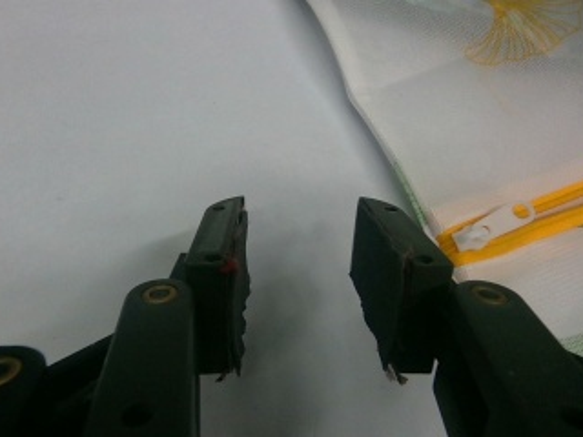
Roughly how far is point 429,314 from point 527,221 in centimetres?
9.3

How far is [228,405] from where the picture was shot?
114 millimetres

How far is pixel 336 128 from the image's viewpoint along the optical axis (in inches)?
6.19

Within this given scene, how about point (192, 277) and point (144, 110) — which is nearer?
point (192, 277)

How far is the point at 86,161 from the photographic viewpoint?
5.55 inches

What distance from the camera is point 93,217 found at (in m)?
0.132

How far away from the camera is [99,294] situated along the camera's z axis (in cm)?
12.3

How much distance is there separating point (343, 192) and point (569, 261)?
3.21 inches

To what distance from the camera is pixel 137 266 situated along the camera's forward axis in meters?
0.127

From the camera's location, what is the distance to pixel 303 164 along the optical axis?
149mm

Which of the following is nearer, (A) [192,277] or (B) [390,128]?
(A) [192,277]

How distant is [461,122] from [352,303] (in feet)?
0.291

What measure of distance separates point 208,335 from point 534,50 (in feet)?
0.625

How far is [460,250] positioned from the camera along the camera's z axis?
0.419ft

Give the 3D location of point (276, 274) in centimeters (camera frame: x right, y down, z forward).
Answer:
(-0.5, 1.8, 13.1)

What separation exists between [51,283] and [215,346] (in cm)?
7.7

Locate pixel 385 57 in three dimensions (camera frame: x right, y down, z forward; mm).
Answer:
(40, -69, 172)

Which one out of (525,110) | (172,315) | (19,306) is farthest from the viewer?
(525,110)

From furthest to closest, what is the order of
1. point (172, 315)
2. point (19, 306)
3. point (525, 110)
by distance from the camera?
1. point (525, 110)
2. point (19, 306)
3. point (172, 315)

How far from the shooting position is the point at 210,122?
152 mm

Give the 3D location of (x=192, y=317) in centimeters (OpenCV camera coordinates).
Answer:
(-1.7, 1.7, 6.5)

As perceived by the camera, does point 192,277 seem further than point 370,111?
No

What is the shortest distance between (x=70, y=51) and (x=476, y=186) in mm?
173
